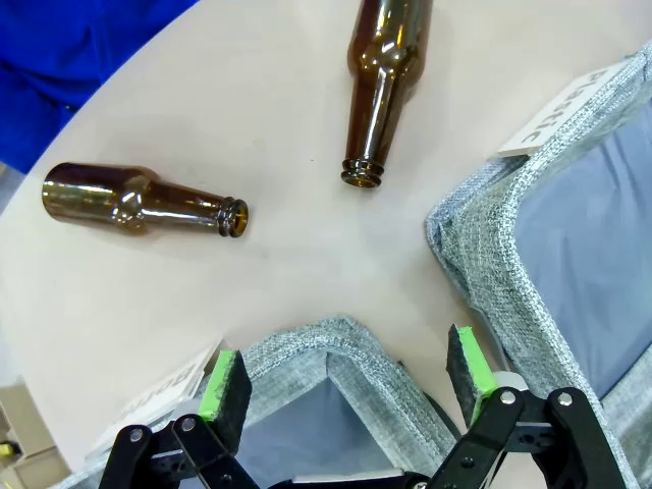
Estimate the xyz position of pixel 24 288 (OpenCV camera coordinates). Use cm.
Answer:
(-32.5, 4.1, 30.2)

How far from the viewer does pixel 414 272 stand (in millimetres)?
245

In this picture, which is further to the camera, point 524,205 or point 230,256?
point 230,256

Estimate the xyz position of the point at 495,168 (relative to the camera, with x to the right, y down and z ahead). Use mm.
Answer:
(119, -58, 236)

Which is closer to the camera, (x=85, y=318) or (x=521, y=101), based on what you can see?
(x=521, y=101)

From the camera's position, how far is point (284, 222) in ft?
0.86

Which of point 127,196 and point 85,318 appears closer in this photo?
point 127,196

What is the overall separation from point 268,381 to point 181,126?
0.21m

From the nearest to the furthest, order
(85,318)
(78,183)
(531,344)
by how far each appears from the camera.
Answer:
(531,344)
(78,183)
(85,318)

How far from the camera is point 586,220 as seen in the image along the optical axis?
8.69 inches

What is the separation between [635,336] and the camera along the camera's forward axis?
20.5cm

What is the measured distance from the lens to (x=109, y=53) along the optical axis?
0.947 feet

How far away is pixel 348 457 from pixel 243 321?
0.13m

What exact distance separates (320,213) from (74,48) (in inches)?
11.77

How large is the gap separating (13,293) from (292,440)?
34.4 centimetres

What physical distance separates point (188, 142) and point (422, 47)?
193mm

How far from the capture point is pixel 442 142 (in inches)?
9.75

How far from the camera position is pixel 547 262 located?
22.4cm

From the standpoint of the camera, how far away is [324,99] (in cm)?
26.3

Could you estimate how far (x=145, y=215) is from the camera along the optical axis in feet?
0.78

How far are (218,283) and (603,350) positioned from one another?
0.29m

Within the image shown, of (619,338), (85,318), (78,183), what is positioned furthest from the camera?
(85,318)

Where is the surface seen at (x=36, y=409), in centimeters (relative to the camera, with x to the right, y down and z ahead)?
(-32.6, 17.8, 29.3)
